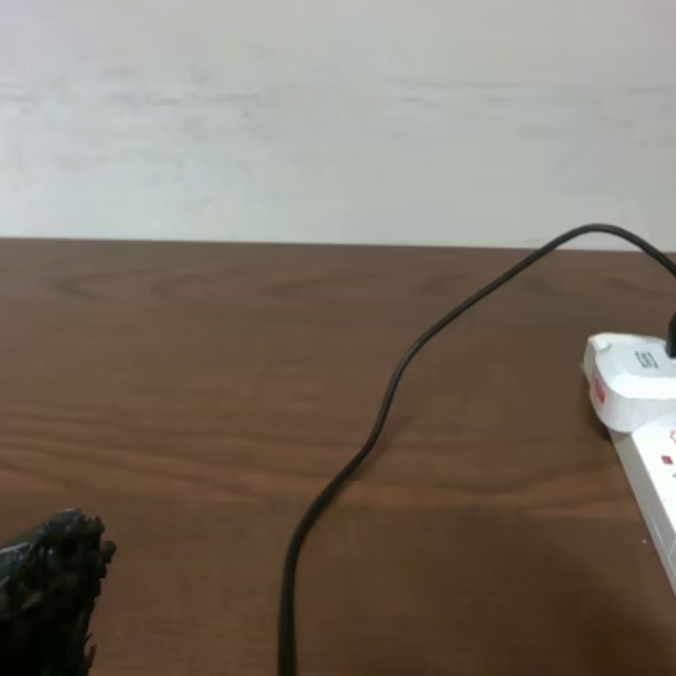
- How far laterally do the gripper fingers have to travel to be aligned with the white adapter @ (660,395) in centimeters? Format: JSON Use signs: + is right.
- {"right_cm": 14.6}
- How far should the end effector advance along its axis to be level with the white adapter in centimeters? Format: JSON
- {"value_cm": 21.2}
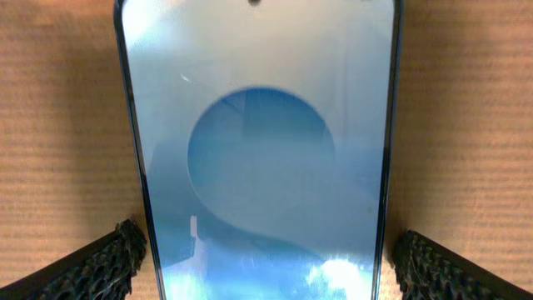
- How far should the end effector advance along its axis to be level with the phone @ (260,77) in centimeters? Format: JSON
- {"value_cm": 1.0}
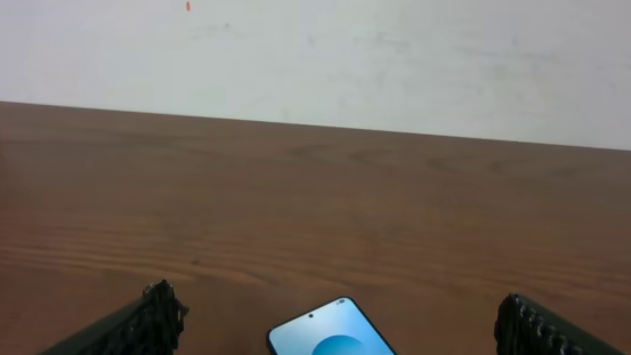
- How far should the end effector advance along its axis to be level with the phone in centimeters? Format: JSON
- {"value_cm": 10.8}
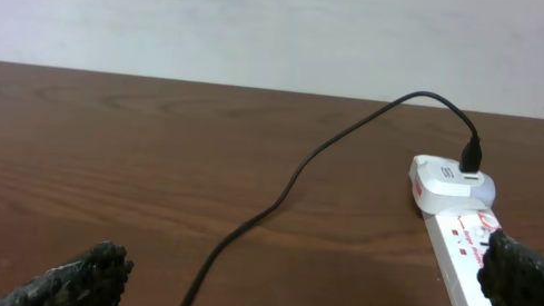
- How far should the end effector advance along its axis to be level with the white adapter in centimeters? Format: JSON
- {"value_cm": 20.5}
